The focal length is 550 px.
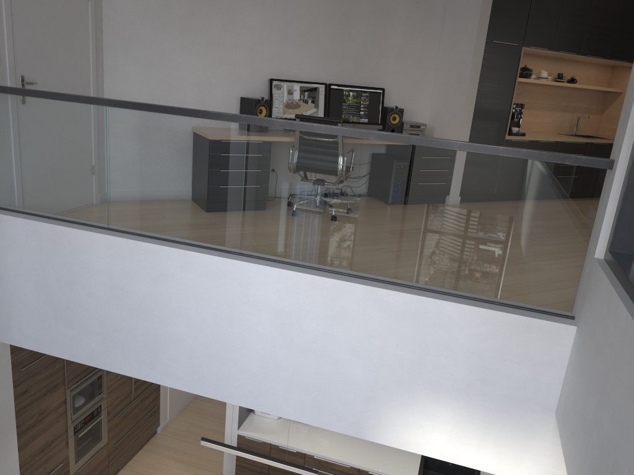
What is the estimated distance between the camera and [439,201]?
3127 mm

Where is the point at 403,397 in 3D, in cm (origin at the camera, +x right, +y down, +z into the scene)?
(54, 99, 339)

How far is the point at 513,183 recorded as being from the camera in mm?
2987

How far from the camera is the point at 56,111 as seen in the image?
3.73m

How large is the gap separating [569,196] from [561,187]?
61 mm

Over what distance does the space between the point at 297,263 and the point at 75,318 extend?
1.78 m

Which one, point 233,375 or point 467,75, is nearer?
point 233,375

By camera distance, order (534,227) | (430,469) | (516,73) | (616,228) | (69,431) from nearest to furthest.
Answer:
(616,228) < (534,227) < (69,431) < (430,469) < (516,73)

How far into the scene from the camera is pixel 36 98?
3746mm

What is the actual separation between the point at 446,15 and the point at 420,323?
15.2 feet

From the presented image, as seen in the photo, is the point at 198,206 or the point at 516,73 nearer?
the point at 198,206

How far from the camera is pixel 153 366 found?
12.8 feet

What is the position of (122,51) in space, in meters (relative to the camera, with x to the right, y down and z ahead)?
(-1.78, -1.71, 5.03)

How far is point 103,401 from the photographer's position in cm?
588

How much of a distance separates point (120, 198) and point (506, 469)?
3030 mm

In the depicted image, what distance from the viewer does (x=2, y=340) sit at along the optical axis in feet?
14.1

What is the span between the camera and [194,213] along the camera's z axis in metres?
3.61

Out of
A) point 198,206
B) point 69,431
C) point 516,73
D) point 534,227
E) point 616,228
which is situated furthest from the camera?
point 516,73

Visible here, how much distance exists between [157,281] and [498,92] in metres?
4.73

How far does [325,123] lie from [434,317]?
2.58 m

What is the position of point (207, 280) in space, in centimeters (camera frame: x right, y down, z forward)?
(-72, 28, 359)

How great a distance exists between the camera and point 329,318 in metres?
3.41

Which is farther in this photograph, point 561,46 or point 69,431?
point 561,46
